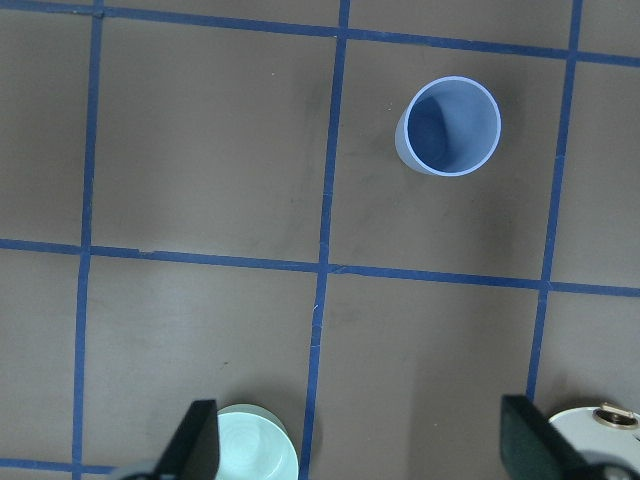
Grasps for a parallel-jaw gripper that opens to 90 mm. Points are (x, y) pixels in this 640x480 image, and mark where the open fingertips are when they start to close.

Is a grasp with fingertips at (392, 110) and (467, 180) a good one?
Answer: Yes

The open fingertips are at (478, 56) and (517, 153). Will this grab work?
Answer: No

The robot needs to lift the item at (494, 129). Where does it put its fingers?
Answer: [[421, 83], [462, 178]]

